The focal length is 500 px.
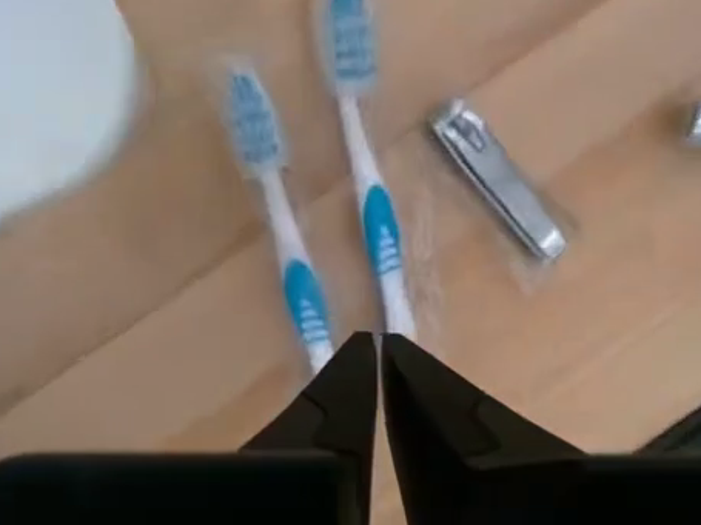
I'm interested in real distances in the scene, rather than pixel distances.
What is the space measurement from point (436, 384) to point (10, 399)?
0.174 meters

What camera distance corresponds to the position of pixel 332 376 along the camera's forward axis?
0.082 meters

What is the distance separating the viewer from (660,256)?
23.4cm

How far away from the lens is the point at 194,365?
0.193 metres

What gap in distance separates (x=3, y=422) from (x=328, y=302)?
13.0cm

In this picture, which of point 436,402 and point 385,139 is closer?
point 436,402

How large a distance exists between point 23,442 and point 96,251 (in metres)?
0.082

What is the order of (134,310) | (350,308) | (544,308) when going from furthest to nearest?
(544,308) → (350,308) → (134,310)

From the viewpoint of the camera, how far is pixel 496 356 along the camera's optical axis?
8.94 inches

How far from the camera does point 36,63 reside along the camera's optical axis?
15.1cm

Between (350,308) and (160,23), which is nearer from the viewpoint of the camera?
(160,23)

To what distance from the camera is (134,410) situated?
19.2 cm

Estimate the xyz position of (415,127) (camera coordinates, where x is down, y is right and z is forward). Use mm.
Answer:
(-51, 24, 189)

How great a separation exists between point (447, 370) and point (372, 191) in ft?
0.359

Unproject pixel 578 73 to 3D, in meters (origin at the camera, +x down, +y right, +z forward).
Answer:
(-0.074, 0.090, 0.199)

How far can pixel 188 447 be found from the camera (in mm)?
202

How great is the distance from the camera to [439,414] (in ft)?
0.226

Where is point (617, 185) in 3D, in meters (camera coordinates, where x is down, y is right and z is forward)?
(-0.033, 0.115, 0.218)

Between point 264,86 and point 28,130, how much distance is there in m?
0.077

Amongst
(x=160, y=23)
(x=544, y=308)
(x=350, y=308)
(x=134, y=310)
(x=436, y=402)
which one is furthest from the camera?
(x=544, y=308)

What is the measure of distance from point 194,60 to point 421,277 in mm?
117

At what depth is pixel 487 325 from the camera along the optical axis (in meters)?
0.221

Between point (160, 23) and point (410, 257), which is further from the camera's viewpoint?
point (410, 257)
